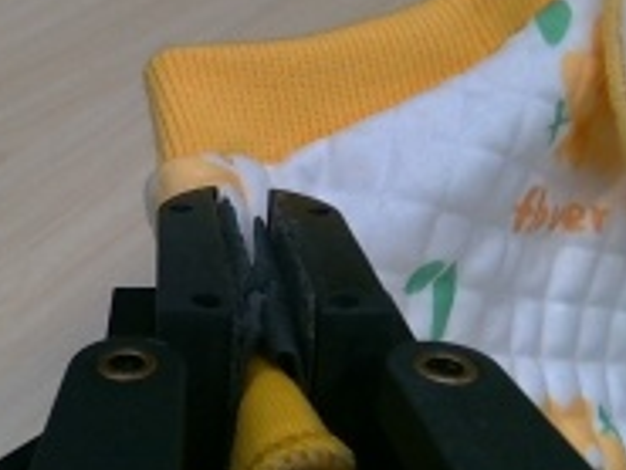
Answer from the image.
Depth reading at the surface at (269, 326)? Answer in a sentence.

It's 8.7 cm away.

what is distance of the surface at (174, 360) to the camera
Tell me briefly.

6.9 cm, roughly.

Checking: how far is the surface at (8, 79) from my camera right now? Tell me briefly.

Maybe 33.8 cm.

